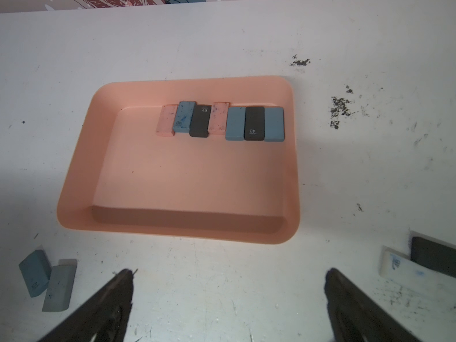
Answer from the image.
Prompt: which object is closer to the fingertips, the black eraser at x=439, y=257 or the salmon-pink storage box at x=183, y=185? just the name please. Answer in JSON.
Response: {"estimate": "salmon-pink storage box"}

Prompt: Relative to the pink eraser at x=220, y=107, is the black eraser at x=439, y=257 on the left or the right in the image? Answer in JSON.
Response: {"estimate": "right"}

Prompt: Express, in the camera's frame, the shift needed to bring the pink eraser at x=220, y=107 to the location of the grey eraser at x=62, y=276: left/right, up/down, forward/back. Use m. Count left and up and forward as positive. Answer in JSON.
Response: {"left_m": 0.184, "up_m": -0.199, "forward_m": -0.046}

